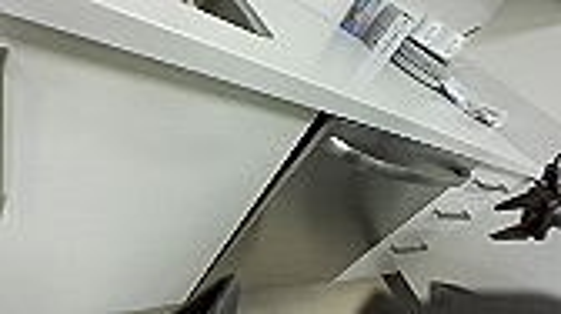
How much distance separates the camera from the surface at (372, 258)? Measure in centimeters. 122.9
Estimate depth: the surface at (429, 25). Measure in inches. 42.4
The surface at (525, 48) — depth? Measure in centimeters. 120.0
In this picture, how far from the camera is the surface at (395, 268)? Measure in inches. 57.9
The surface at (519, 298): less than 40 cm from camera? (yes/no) Yes
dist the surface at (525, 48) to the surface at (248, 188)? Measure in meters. 1.293
